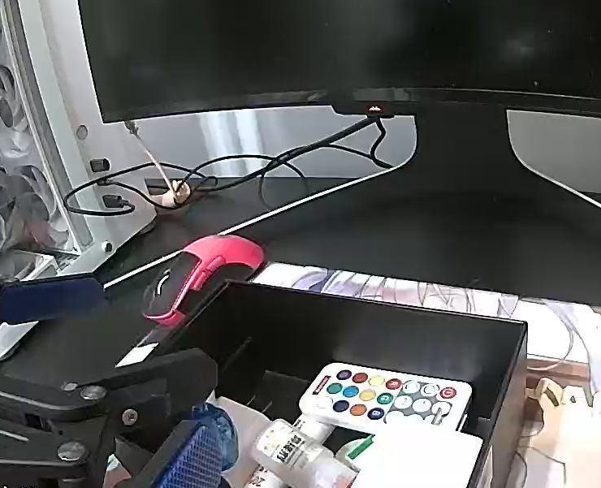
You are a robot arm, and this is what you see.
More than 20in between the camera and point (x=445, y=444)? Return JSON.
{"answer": false}
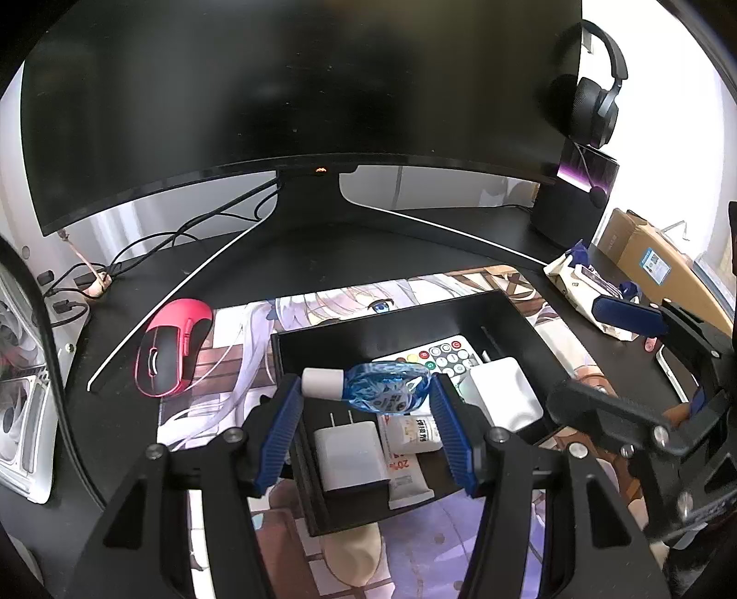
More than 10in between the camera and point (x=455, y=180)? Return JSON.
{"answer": true}
